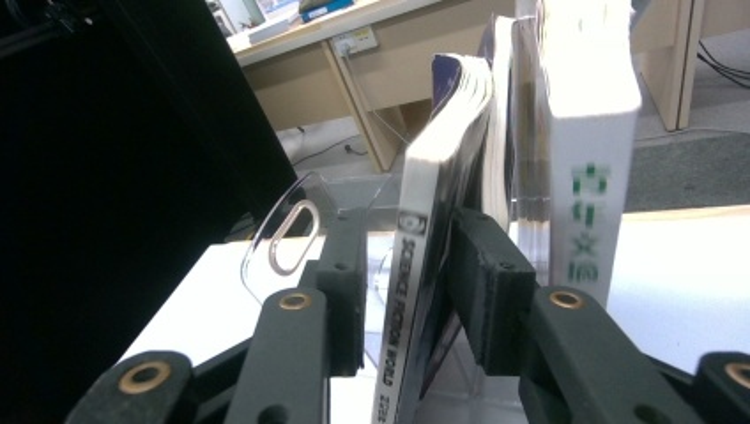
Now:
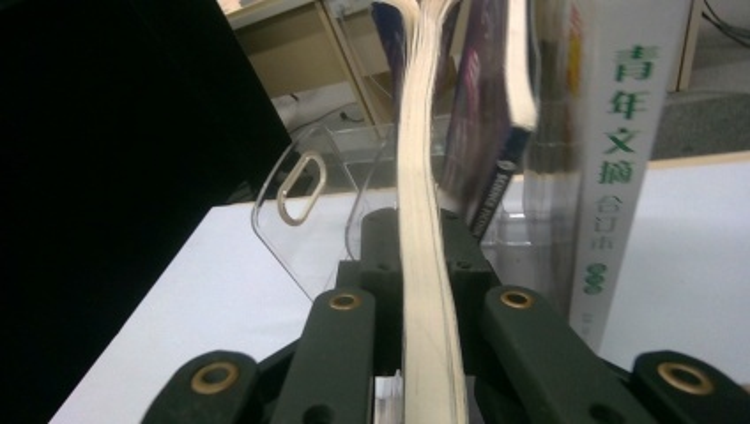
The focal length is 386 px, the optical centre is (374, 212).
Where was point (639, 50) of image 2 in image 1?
[592, 170]
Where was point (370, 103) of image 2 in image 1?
[374, 137]
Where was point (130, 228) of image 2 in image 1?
[131, 259]
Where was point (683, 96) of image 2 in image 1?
[683, 134]
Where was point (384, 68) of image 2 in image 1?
[390, 104]
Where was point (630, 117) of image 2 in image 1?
[591, 224]
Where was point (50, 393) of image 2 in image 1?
out of view
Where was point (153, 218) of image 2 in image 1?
[155, 248]
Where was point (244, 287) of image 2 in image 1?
[237, 331]
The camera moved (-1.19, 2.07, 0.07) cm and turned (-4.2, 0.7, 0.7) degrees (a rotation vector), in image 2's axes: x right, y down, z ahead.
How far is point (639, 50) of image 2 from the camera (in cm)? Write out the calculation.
Same point in image 1: (592, 170)
Lens distortion: small
With the camera's turn undone = (592, 170) rotated by (4.2, -0.7, -0.7) degrees = (587, 139)
Disparity in y = 139 - 50 = 89 px
Pixels from centre = 139 - 212 = -73 px
Depth = (focal length × move down - pixels from centre × move ahead) / disparity = (386 × 2.07 - (-73) × 0.07) / 89 = (799.02 - (-5.11)) / 89 = 804.13 / 89 = 9.0 cm
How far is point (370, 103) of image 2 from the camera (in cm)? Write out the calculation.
Same point in image 1: (374, 137)
Lens distortion: small
With the camera's turn undone = (374, 137) rotated by (4.2, -0.7, -0.7) degrees = (368, 107)
Disparity in y = 107 - 103 = 4 px, too small to triangulate
Estimated depth ≈ 175.7 cm
